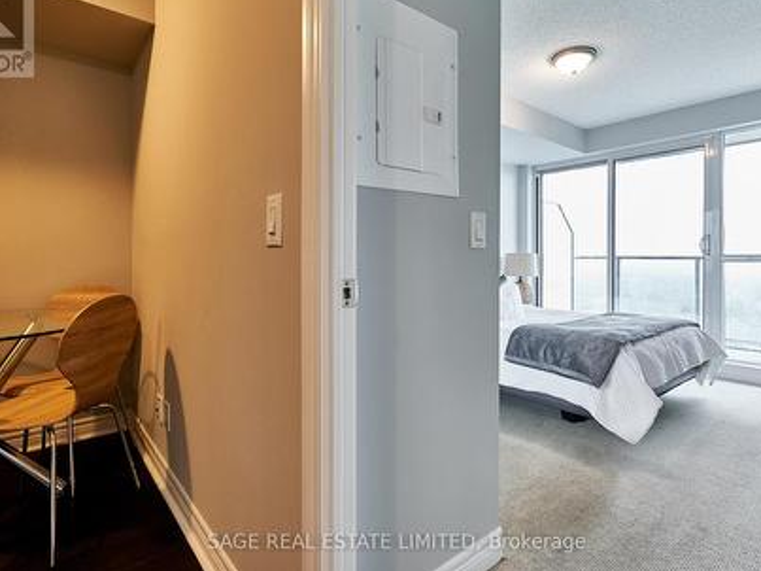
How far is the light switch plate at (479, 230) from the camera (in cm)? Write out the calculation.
Opposite edges: (478, 211), (478, 249)
Actual span ≈ 12.5 cm
Span in pixels = 249 - 211 = 38 px
Focal length ≈ 440 px
Distance = focal length · actual span / span in pixels = 440 · 12.5 / 38 = 144.7 cm
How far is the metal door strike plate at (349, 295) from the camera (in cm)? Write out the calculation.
Opposite edges: (349, 278), (349, 308)
Actual span ≈ 6.8 cm
Span in pixels = 308 - 278 = 30 px
Distance = focal length · actual span / span in pixels = 440 · 6.8 / 30 = 99.7 cm
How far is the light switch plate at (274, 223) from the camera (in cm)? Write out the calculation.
Opposite edges: (273, 193), (274, 247)
Actual span ≈ 13.9 cm
Span in pixels = √((274 - 273)² + (247 - 193)²) = 54 px
Distance = focal length · actual span / span in pixels = 440 · 13.9 / 54 = 113.3 cm
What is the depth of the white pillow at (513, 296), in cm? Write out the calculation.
Opposite edges: (510, 277), (513, 321)
Actual span ≈ 36.4 cm
Span in pixels = √((513 - 510)² + (321 - 277)²) = 44 px
Distance = focal length · actual span / span in pixels = 440 · 36.4 / 44 = 364.0 cm
